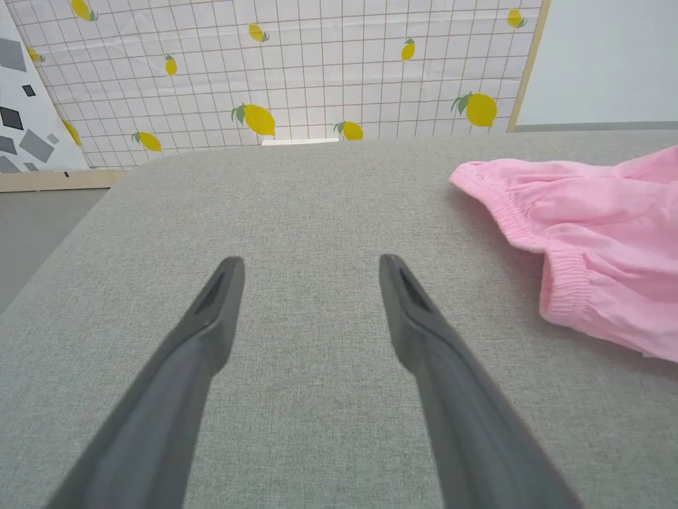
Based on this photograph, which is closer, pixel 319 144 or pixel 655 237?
pixel 655 237

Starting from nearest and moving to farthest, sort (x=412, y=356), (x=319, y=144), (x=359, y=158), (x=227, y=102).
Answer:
(x=412, y=356)
(x=359, y=158)
(x=319, y=144)
(x=227, y=102)

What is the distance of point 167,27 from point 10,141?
66.1cm

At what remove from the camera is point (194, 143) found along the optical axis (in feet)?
3.105

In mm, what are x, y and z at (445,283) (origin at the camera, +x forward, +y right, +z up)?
(259, 76, -20)

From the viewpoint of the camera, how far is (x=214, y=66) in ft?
2.675

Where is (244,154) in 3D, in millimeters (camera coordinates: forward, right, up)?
(444, -125, 134)

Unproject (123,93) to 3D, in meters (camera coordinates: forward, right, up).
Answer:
(0.844, -0.578, 0.435)

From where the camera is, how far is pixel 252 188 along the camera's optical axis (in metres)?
0.361

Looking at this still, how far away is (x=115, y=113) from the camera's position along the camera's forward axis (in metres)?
0.880

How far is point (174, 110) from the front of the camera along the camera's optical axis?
34.81 inches

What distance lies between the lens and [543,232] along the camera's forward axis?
0.248 metres

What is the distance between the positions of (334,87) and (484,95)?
1.261 ft

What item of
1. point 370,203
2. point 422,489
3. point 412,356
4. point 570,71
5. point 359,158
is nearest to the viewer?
point 412,356

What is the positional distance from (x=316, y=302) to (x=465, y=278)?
11.0cm

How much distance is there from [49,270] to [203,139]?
29.19 inches

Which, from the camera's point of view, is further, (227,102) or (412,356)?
(227,102)

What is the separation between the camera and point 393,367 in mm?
216

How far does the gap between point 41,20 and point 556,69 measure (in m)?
1.402

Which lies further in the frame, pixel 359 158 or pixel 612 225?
pixel 359 158

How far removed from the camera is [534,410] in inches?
7.91

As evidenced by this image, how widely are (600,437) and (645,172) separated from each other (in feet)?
0.611

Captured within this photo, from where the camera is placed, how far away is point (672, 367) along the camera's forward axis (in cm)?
21.7
